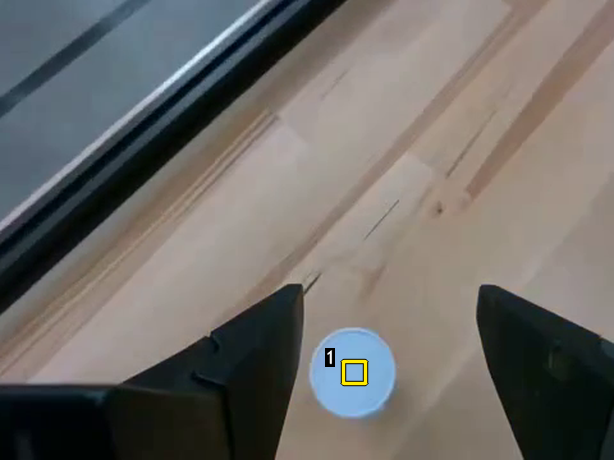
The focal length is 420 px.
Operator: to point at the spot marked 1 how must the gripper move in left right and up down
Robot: Correction is 1.2 cm to the left and 2.7 cm down.
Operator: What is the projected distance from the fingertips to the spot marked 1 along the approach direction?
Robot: Close to 0.6 cm.
